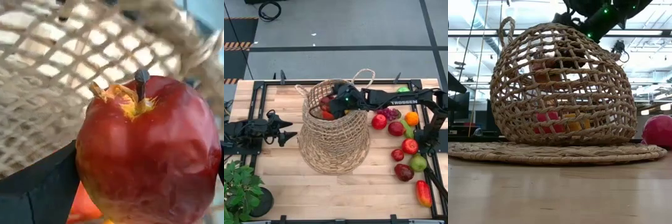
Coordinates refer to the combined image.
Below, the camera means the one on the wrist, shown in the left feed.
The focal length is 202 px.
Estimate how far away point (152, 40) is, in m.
0.180
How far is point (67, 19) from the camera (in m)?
0.168
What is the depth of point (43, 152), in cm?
23.7
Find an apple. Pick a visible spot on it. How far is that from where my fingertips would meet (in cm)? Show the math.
Where the fingertips would meet: at (151, 147), depth ≈ 10.9 cm
Apple: at (148, 149), depth ≈ 7.5 cm
Ahead = object depth - fingertip depth = 7.5 - 10.9 = -3.4 cm
Right of the fingertips ≈ -0.4 cm
Down from the fingertips ≈ -0.5 cm
Total distance = √(ahead² + right² + down²) = √((-3.4)² + (-0.4)² + (-0.5)²) = 3.5 cm
